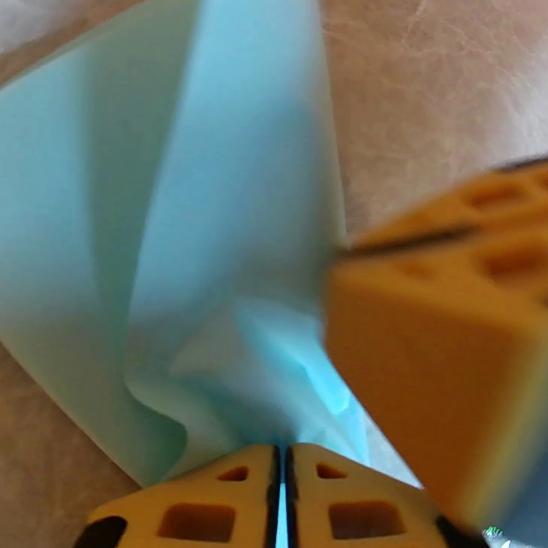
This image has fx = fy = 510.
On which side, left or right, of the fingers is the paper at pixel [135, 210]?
Left

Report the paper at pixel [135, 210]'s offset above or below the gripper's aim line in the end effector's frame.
46mm up

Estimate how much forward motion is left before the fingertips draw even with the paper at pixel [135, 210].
Approximately 8mm

